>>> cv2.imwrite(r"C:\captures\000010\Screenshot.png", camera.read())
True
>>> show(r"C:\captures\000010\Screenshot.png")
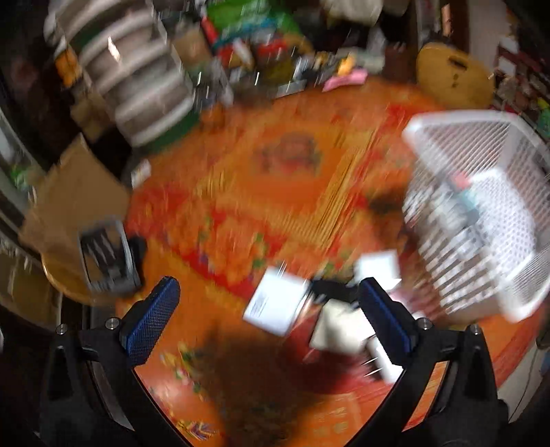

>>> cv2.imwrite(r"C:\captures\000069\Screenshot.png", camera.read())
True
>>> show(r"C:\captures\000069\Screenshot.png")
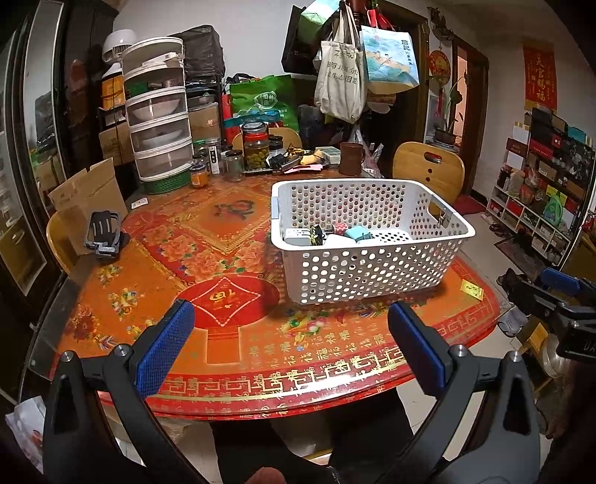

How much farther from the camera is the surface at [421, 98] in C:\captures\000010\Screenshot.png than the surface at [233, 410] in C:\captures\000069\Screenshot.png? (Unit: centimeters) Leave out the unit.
19.1

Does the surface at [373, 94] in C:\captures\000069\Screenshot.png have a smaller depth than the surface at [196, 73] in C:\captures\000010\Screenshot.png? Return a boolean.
false

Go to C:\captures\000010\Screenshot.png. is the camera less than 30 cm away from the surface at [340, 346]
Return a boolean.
true

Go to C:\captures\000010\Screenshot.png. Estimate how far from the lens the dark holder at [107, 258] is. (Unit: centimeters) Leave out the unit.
26.8

